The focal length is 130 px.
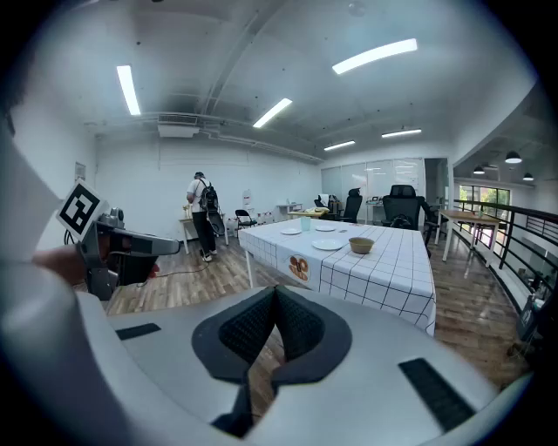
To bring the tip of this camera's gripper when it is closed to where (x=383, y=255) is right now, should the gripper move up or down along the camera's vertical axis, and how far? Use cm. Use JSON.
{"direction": "down", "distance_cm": 9.7}

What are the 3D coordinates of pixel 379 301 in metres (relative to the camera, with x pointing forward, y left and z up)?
(0.326, -0.336, -0.266)

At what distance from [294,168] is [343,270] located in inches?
218.89

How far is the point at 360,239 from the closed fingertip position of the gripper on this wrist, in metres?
0.640

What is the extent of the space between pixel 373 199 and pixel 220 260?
4983 millimetres

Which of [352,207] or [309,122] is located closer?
[352,207]

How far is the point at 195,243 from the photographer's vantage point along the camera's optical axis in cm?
323.4

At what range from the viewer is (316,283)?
53.8cm

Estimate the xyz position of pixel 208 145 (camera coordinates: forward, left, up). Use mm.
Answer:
(3328, 2023, 2255)

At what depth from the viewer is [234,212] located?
154.88 inches

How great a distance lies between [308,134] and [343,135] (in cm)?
150.4

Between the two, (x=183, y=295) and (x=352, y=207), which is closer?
(x=183, y=295)

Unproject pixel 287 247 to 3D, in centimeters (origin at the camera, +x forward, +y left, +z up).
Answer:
(67.6, -5.3, -14.0)

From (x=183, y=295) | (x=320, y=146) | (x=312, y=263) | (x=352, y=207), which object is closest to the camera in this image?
(x=312, y=263)

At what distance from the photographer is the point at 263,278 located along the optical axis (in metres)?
1.659

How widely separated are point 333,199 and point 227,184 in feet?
13.508

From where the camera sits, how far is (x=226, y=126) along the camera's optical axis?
325.5 centimetres

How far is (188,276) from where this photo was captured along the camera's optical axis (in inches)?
65.60

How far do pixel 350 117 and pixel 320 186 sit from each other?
3.468 m

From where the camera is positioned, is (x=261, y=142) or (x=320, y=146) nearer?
(x=261, y=142)

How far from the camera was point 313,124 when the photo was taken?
4.276m

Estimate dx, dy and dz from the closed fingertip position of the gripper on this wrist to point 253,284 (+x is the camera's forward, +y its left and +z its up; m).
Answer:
(1.096, 0.226, -0.567)

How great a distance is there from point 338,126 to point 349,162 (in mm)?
1591

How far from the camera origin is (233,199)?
12.799 ft

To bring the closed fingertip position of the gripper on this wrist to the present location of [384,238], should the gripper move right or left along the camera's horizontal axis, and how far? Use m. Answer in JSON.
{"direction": "right", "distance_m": 0.662}

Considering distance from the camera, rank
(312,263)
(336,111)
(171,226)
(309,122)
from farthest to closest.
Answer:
(309,122) > (336,111) > (171,226) > (312,263)

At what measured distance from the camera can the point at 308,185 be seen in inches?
233.10
